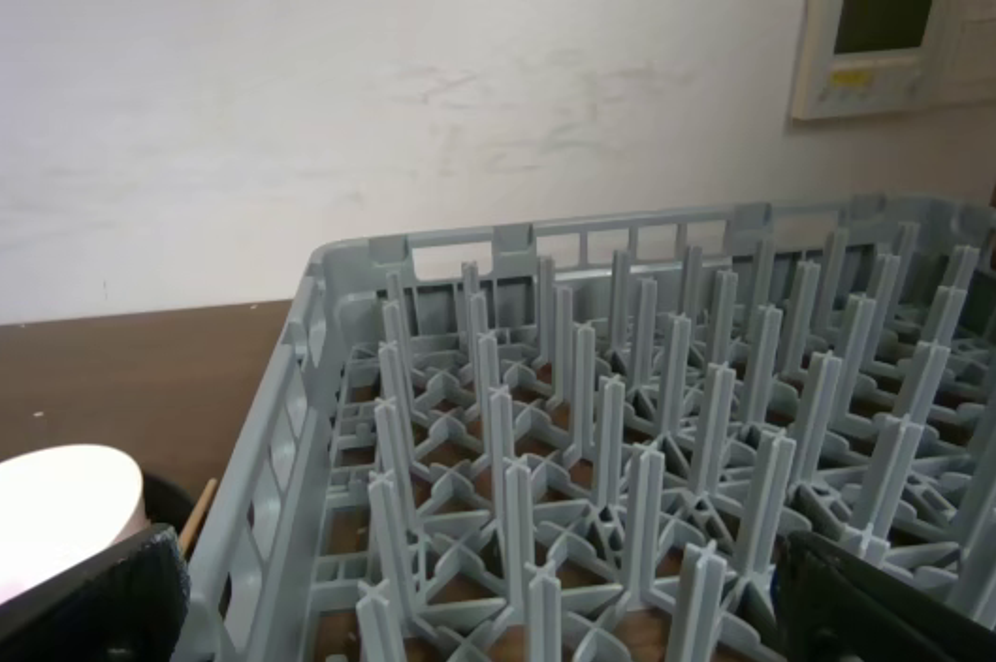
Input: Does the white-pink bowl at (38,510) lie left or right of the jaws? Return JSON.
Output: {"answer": "left"}
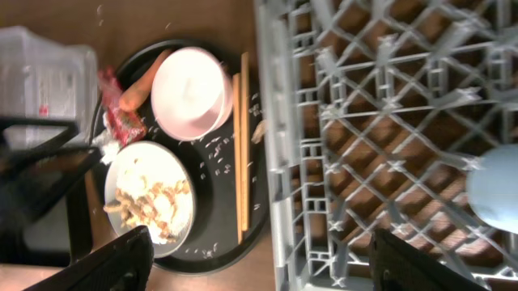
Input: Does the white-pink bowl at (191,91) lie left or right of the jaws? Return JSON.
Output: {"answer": "left"}
